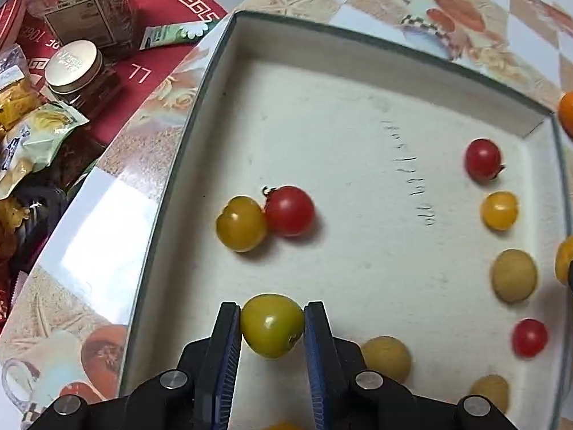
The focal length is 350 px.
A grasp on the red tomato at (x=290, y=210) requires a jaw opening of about 23 mm.
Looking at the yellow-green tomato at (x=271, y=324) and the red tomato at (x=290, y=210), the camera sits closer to the yellow-green tomato.
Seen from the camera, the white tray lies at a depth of 185 mm.
